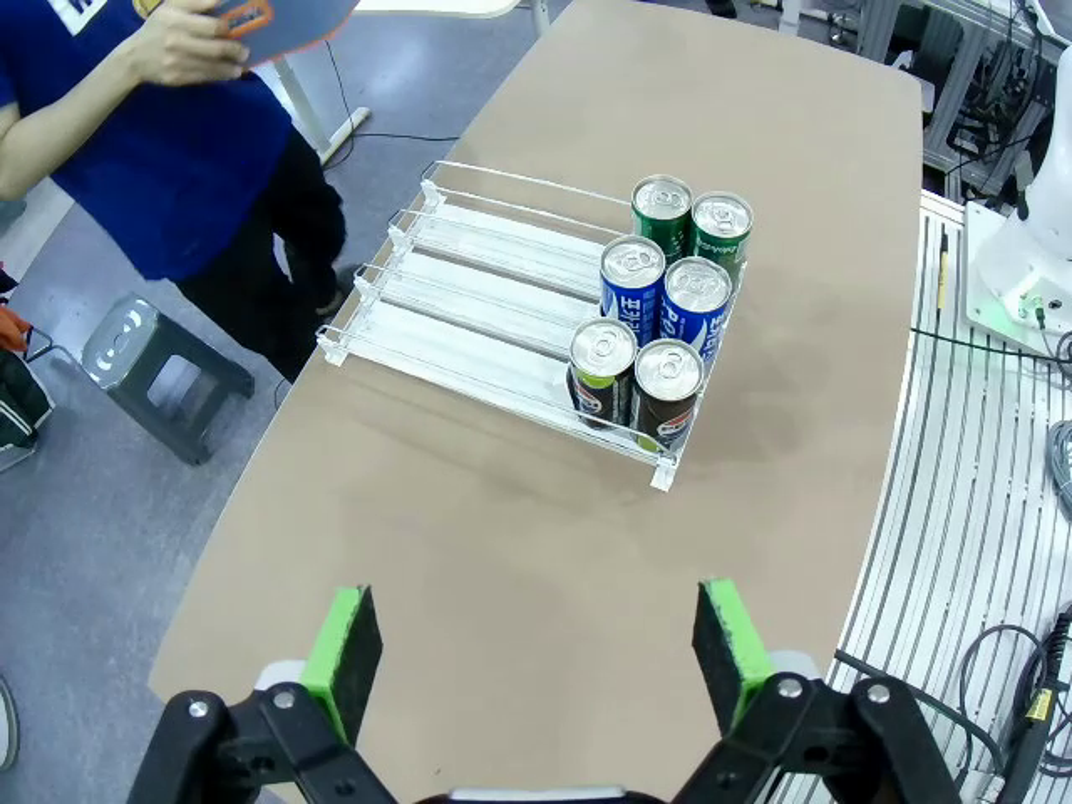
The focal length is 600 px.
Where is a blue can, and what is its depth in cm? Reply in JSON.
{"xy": [633, 263], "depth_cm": 45.7}
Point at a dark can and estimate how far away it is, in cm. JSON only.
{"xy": [667, 369], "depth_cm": 43.5}
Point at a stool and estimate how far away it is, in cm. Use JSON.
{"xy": [128, 350], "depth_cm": 126.7}
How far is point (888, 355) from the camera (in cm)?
54.9
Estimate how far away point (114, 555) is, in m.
1.49
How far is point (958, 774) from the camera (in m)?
0.44
